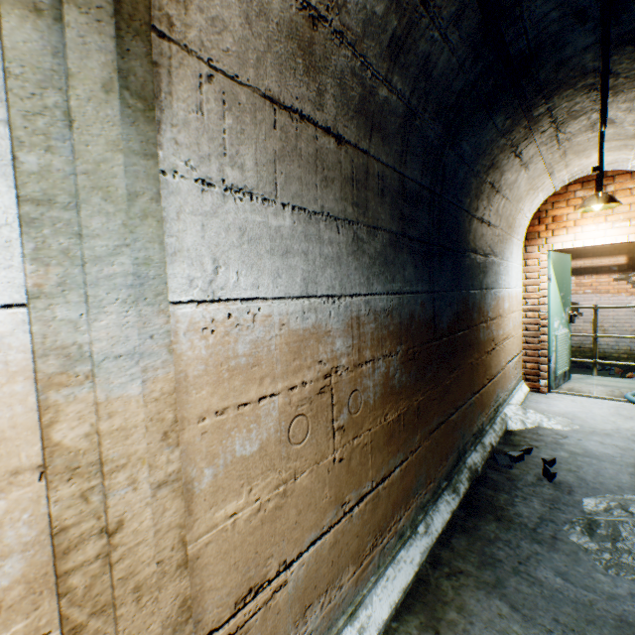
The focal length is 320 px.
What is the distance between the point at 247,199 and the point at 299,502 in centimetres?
110

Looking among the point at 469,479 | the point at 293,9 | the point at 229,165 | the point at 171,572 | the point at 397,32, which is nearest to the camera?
the point at 171,572

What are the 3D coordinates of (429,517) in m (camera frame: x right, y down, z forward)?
(0.73, 1.31, 2.09)

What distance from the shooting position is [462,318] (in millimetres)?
2688

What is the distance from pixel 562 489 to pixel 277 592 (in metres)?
2.51

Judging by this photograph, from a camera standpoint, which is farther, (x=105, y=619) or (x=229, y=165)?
(x=229, y=165)

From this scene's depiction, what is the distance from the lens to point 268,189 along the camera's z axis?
1.08 metres

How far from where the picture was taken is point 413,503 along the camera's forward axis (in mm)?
1973

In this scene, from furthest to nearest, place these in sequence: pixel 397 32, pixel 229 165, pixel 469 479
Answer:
1. pixel 469 479
2. pixel 397 32
3. pixel 229 165

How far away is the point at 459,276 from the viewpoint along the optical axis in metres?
2.62

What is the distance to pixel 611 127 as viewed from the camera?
9.84ft

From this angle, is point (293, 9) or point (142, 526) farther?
point (293, 9)

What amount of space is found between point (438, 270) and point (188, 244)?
184 centimetres

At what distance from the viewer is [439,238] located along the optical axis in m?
2.26

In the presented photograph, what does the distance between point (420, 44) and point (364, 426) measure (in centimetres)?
183

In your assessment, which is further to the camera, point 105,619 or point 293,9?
point 293,9

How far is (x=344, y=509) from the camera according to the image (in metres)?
1.43

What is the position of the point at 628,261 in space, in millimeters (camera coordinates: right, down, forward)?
(7252, -1307, 7402)

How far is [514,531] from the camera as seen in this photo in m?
2.09

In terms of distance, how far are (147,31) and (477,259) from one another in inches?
117

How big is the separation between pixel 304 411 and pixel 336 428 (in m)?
0.24

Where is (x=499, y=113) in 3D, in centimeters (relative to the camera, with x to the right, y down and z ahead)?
(132, -148, 231)

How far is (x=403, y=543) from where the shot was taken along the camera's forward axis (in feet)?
6.00
